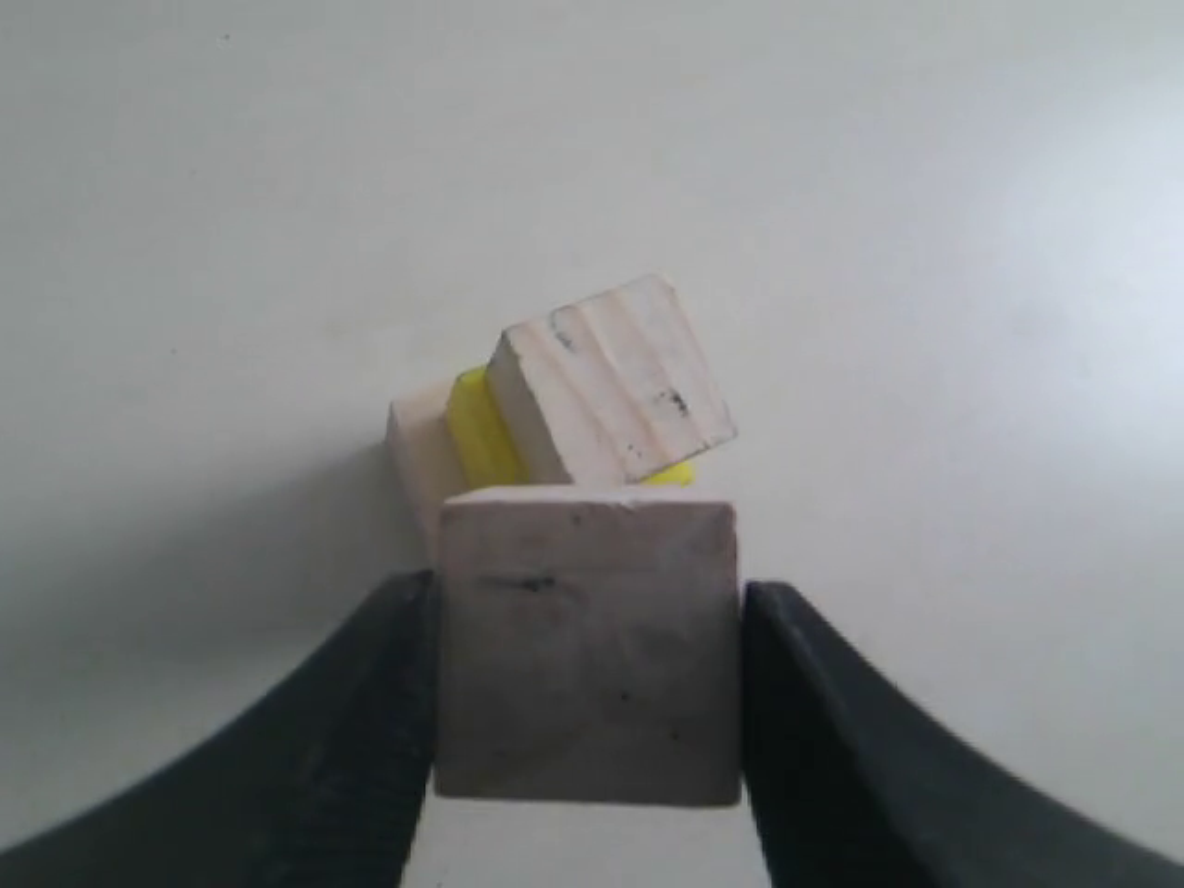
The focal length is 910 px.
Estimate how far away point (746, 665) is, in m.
0.12
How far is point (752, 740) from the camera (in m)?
0.11
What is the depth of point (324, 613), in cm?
38.7
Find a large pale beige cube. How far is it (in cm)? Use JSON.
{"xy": [589, 642], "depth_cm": 9.8}
